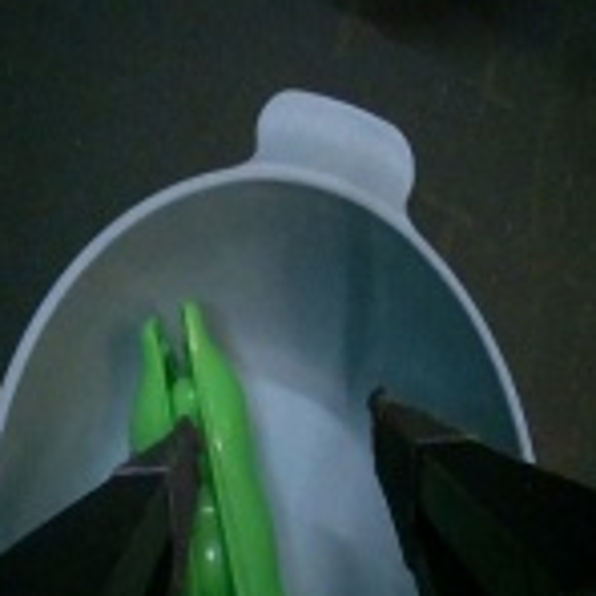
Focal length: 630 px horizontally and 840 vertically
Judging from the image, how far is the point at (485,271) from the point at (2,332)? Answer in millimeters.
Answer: The point at (2,332) lies at a distance from the point at (485,271) of about 162 millimeters.
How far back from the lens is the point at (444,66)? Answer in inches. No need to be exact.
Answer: In this image, the depth of the point at (444,66) is roughly 9 inches.
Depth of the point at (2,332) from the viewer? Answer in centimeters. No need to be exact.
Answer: Relative to the camera, the point at (2,332) sits at a depth of 20 centimeters.
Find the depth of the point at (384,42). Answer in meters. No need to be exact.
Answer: Relative to the camera, the point at (384,42) sits at a depth of 0.24 meters.
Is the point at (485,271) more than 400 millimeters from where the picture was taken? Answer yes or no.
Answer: No
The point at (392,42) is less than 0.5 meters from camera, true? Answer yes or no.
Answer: Yes
